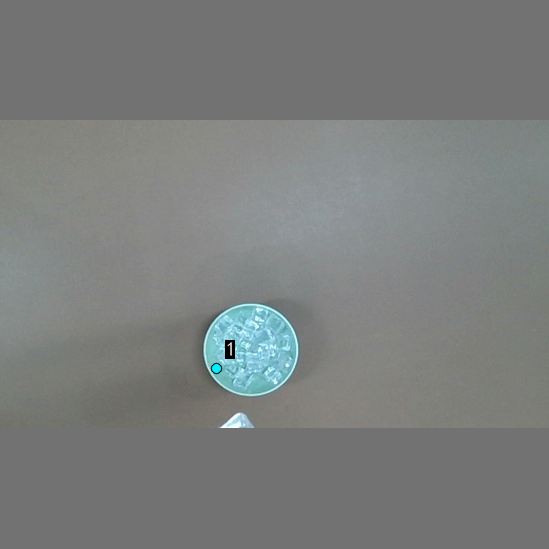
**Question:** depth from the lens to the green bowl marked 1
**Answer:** The camera is 23.3 inches from the green bowl marked 1.

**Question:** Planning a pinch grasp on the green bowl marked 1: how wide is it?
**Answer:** 5.4 inches wide.

